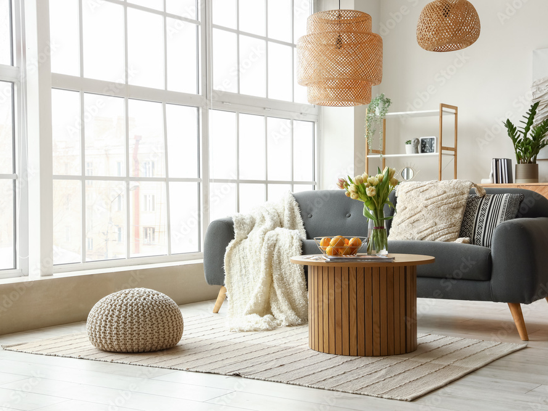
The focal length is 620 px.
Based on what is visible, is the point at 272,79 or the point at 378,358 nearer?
the point at 378,358

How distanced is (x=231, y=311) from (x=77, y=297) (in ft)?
3.26

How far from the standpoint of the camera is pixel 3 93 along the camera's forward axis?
3880 millimetres

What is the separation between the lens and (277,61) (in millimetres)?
6091

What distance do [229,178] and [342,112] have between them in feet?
5.57

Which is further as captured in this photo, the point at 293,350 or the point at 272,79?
the point at 272,79

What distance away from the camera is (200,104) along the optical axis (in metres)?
5.15

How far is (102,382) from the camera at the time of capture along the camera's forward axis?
2.48 meters

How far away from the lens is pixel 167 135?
4.89 meters

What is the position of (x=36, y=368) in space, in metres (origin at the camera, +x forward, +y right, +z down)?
(2.73, -1.05, 0.72)

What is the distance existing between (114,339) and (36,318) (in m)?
1.00

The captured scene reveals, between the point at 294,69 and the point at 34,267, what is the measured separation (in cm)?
343

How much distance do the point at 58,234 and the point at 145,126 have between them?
1.10 m

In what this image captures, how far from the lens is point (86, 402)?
221cm

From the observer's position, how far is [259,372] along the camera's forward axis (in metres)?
2.59

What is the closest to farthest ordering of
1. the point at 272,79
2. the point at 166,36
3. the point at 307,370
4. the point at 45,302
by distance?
the point at 307,370, the point at 45,302, the point at 166,36, the point at 272,79

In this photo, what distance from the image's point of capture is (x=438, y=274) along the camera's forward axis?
3.59m

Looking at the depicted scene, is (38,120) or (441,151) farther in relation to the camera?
(441,151)

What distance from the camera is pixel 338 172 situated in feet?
21.4

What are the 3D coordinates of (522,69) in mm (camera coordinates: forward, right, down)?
(6002, 2386, -1303)

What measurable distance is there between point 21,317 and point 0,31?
1.78 meters

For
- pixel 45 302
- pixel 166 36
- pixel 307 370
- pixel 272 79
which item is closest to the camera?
pixel 307 370

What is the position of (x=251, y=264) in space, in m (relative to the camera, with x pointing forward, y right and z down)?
(4.04, -0.14, 0.38)
